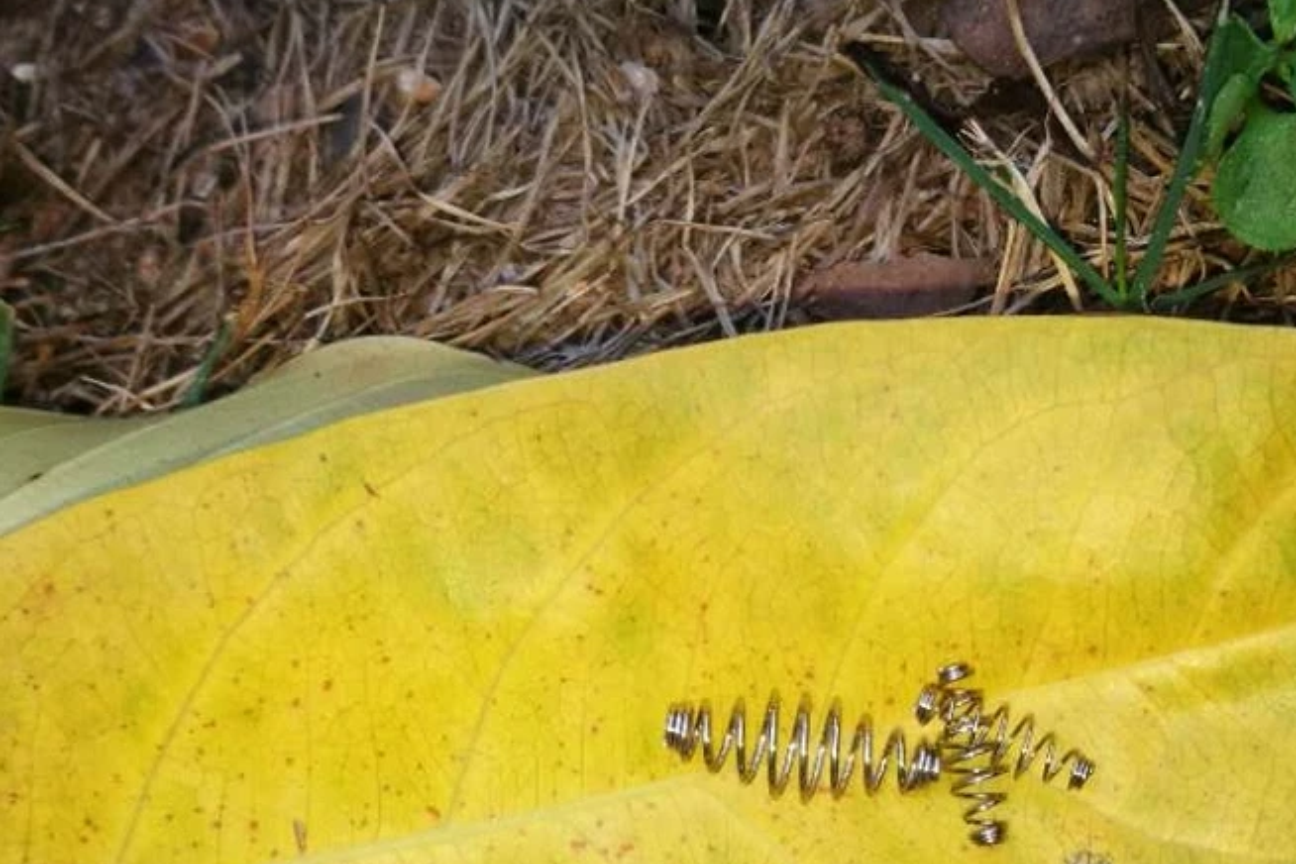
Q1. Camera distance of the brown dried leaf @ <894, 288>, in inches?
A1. 11 inches

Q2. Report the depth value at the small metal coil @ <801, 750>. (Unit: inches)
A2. 9 inches

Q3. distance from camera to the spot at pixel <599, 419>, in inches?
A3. 9 inches

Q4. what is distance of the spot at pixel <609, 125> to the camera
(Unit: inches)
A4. 11 inches

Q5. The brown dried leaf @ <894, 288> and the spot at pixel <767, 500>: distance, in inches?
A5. 2 inches

